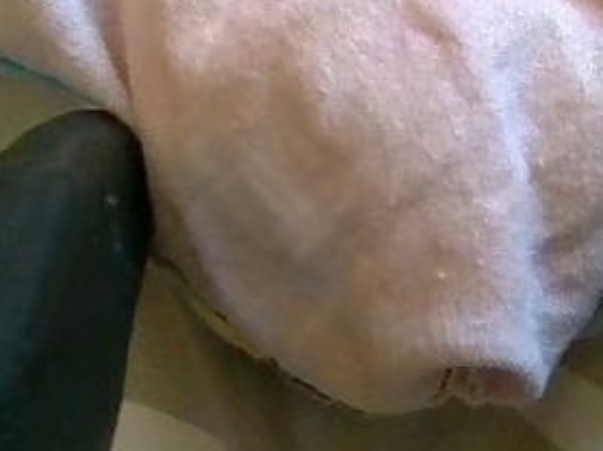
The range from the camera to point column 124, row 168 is 8.4 cm.
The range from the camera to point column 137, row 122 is 8.8 cm.
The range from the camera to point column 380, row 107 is 7.4 cm.
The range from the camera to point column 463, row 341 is 7.3 cm.
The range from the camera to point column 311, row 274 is 8.0 cm.
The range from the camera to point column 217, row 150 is 8.1 cm.
